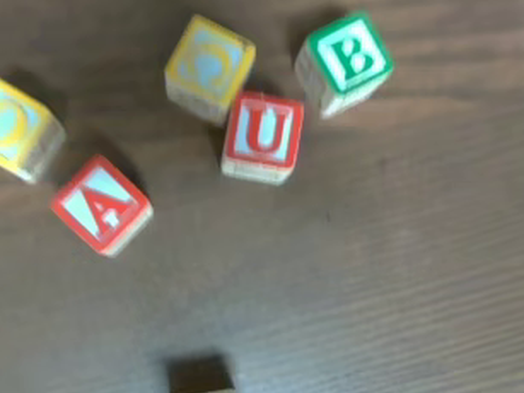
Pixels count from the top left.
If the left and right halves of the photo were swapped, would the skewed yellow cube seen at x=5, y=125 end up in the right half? yes
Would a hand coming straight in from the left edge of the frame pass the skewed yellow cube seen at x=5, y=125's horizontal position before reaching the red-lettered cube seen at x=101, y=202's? yes
